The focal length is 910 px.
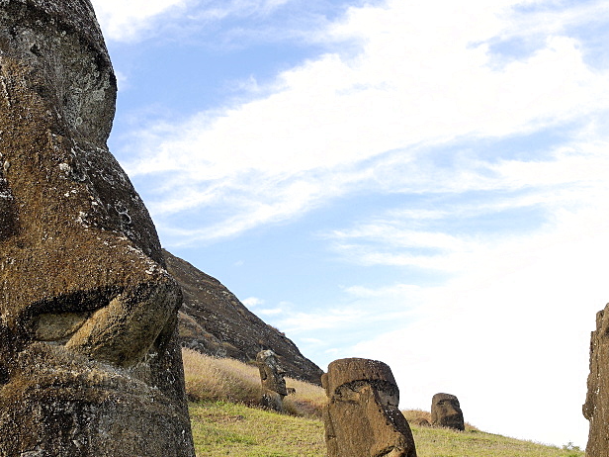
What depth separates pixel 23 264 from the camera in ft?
10.7

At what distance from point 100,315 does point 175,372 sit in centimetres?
50

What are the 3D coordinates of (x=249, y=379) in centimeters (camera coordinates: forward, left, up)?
(3381, 206, -564)

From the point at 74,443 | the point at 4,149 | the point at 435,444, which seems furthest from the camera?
the point at 435,444

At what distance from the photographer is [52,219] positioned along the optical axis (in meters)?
3.35

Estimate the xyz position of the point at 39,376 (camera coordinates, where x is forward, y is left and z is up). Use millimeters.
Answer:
(3073, 914, -509)

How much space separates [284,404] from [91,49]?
30003 mm

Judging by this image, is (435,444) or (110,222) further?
(435,444)

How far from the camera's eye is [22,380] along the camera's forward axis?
308cm

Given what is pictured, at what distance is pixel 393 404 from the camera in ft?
49.3

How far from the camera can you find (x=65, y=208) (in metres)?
3.37

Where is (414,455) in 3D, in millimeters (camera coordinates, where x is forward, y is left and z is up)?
(14721, -1771, -3660)

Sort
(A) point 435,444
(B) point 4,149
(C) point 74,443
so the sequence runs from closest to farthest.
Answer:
(C) point 74,443 < (B) point 4,149 < (A) point 435,444

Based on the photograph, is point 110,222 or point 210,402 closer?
point 110,222

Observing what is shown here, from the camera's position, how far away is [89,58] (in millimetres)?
4246

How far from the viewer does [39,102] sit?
370cm

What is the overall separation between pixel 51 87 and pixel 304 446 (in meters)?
19.5

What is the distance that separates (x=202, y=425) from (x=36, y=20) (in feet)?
66.3

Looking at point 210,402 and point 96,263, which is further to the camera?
point 210,402

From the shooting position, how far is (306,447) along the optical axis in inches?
878

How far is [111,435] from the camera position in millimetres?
3034

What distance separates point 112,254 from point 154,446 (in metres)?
0.69

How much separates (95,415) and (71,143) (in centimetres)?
117
